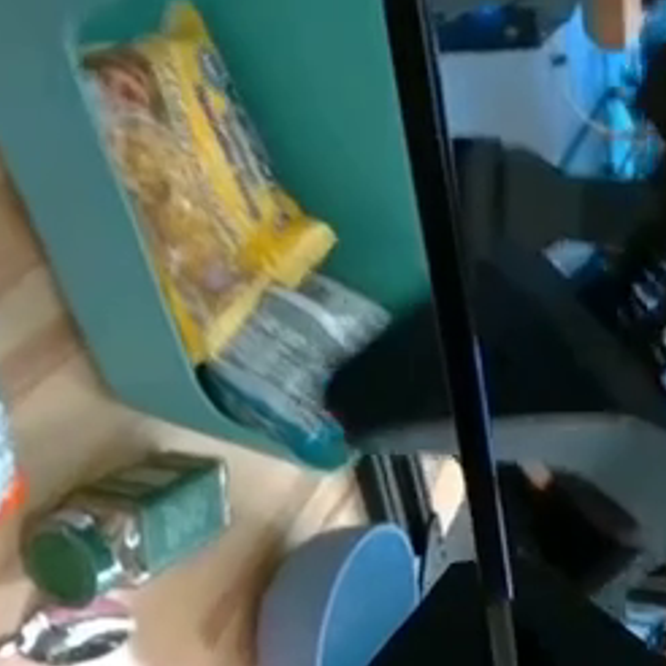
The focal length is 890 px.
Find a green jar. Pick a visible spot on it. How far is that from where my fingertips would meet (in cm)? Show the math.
Where the fingertips would meet: at (510, 611), depth: about 10.9 cm
Green jar: at (150, 510), depth: about 42.2 cm
Ahead = object depth - fingertip depth = 42.2 - 10.9 = 31.3 cm
Right of the fingertips: about -14.2 cm
Down from the fingertips: about 0.5 cm
Total distance = sqrt(ahead^2 + right^2 + down^2) = sqrt(31.3^2 + (-14.2)^2 + 0.5^2) = 34.4 cm
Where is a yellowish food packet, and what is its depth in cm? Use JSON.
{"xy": [234, 239], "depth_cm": 43.1}
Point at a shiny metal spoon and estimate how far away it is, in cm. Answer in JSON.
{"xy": [66, 637], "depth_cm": 41.4}
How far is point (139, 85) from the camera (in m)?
0.385
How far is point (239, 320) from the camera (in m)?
0.436
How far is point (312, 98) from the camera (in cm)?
45.9
